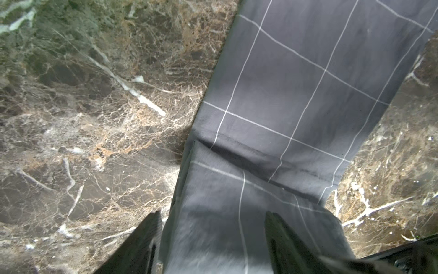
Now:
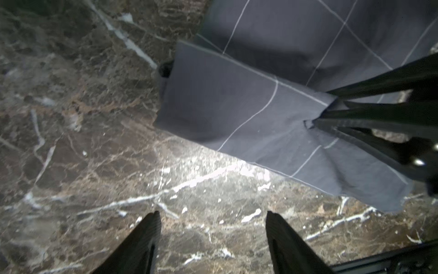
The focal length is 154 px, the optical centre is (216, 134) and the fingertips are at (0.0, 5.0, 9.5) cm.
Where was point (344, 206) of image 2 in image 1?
[338, 214]
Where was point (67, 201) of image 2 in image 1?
[94, 229]
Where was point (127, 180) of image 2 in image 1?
[144, 207]
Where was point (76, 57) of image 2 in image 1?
[99, 113]
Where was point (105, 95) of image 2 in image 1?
[123, 141]
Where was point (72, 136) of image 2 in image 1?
[97, 176]
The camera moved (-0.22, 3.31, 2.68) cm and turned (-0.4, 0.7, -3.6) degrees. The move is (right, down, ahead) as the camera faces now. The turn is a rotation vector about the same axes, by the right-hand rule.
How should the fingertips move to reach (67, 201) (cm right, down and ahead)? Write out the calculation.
Same point in image 1: (94, 229)
Lens distortion: small, but non-square pixels can throw off triangulation
Estimated depth ≈ 16.4 cm
Right of the camera ≈ -16.0 cm
Down from the camera ≈ 6.8 cm
From the fingertips = (right, down, depth) - fingertips = (-16.0, 6.8, 16.4) - (0.0, 5.0, 9.5) = (-16.0, 1.8, 6.9) cm
If I closed now, would that point be between the fingertips? no
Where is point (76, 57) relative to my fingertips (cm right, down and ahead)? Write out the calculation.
Same point in image 1: (99, 113)
Lens distortion: small
Corrected for the turn = (99, 113) rotated by (0.4, -0.7, 3.6) degrees = (97, 104)
Shift in y = 104 - 57 = 47 px
Pixels from centre = 104 - 134 = -30 px
Depth = (focal length × move down - pixels from centre × move ahead) / shift = (154 × 3.31 - (-30) × 2.68) / 47 = (509.74 - (-80.4)) / 47 = 590.14 / 47 = 12.6 cm
Right of the camera ≈ -11.5 cm
Down from the camera ≈ -5.9 cm
From the fingertips = (right, down, depth) - fingertips = (-11.5, -5.9, 12.6) - (0.0, 5.0, 9.5) = (-11.5, -10.9, 3.1) cm
If I closed now, would that point be between the fingertips? no
